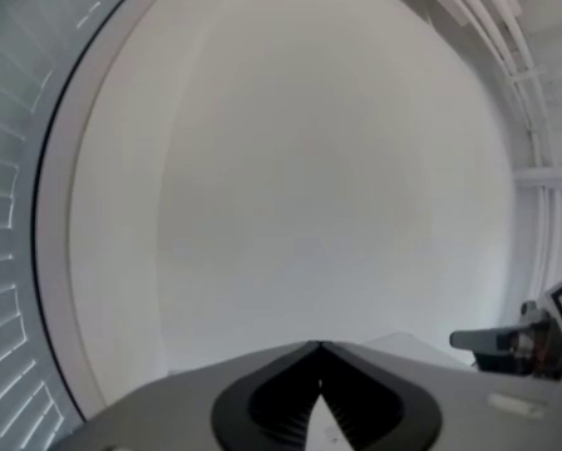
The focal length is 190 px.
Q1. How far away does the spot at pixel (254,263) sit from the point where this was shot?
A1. The distance between the lens and the spot at pixel (254,263) is 16.7 inches.

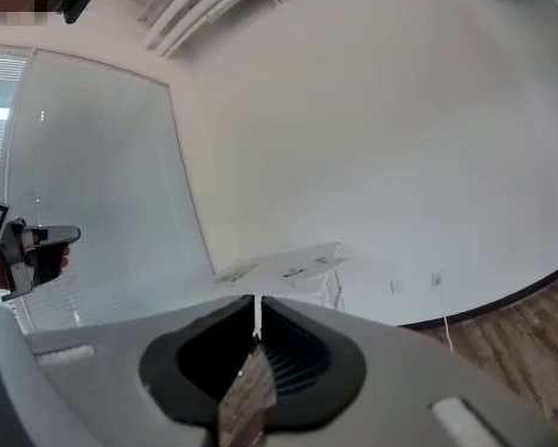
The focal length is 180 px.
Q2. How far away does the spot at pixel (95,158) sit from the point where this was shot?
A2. The distance between the lens and the spot at pixel (95,158) is 24.5 inches.

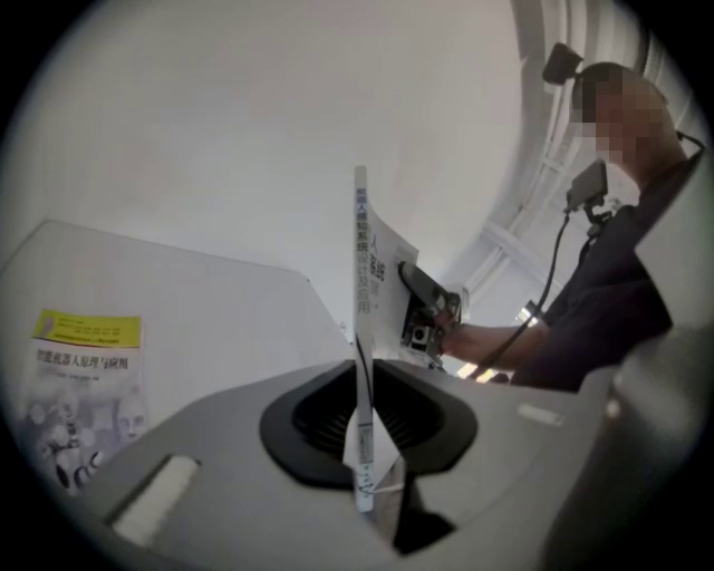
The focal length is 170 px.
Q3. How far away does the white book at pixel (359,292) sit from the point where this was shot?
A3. The distance between the lens and the white book at pixel (359,292) is 4.2 inches.

